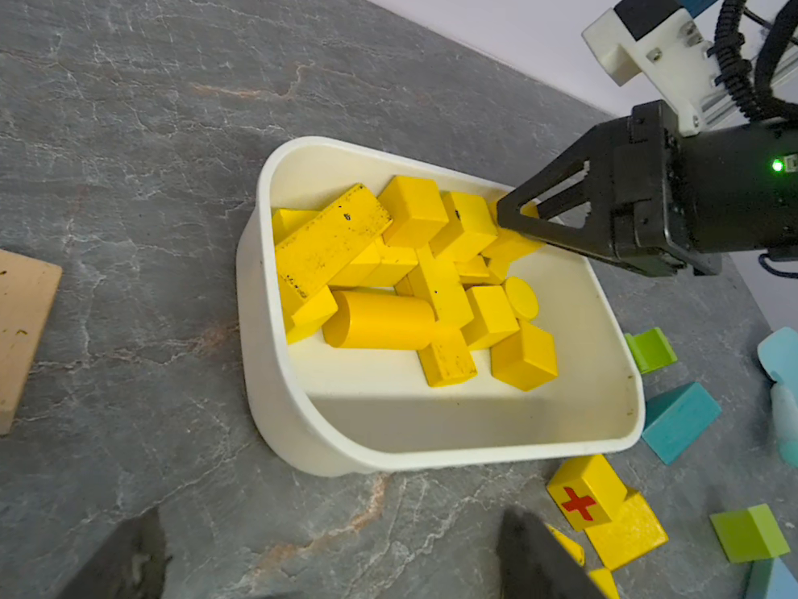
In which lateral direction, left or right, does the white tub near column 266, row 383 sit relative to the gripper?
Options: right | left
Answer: left
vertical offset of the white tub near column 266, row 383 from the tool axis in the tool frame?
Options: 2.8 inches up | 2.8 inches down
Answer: 2.8 inches down
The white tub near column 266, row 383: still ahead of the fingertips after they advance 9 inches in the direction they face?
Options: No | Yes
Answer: No
